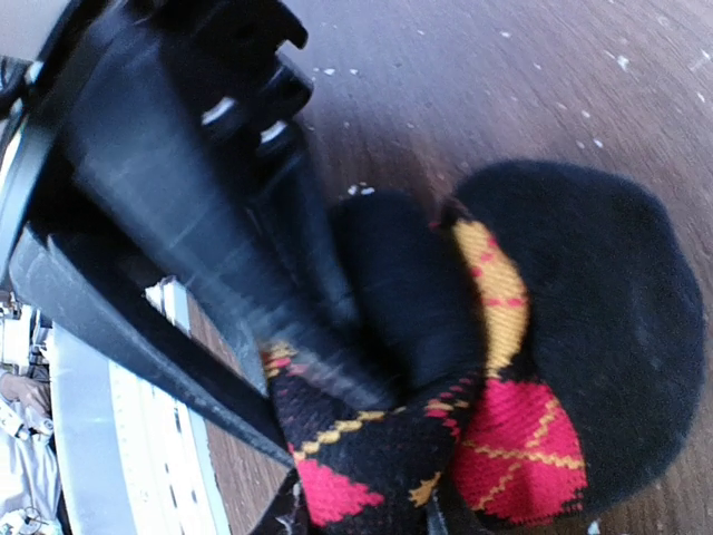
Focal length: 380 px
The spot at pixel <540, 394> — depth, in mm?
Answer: 76
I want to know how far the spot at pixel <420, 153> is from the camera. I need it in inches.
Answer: 4.5
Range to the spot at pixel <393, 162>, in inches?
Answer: 4.8
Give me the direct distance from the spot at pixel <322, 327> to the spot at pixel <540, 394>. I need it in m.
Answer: 0.052
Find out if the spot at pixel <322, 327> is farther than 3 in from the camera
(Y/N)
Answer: N
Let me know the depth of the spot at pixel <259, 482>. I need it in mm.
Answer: 136
